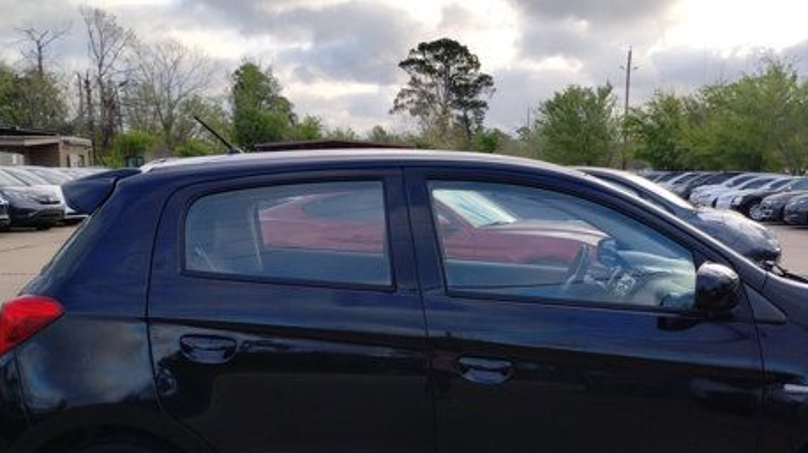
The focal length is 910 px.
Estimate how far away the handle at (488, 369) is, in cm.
284.6
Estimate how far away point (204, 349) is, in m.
2.760
